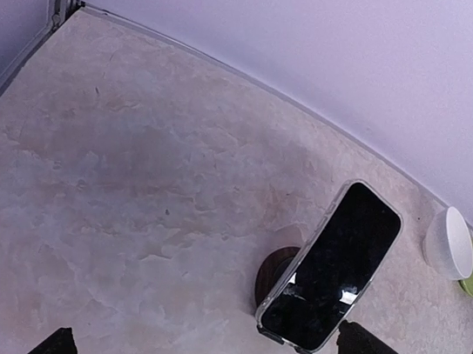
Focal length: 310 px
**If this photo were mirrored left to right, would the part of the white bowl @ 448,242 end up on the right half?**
no

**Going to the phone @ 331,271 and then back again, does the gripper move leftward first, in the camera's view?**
no

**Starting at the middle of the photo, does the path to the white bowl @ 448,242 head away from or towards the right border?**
towards

